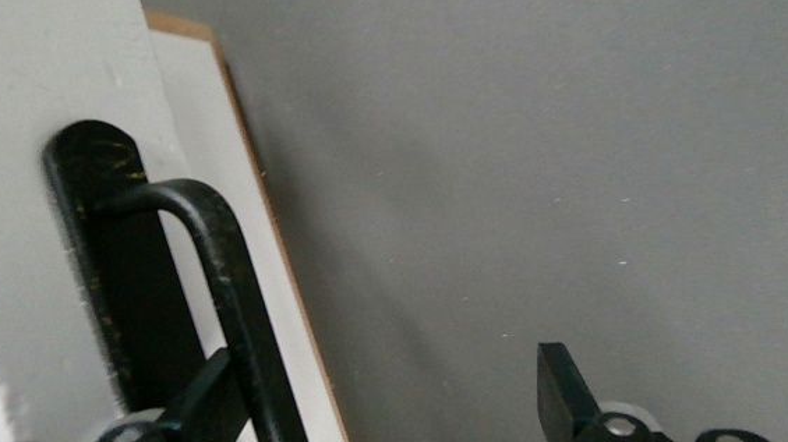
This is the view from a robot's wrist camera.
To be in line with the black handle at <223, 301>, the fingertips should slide 4 cm left.
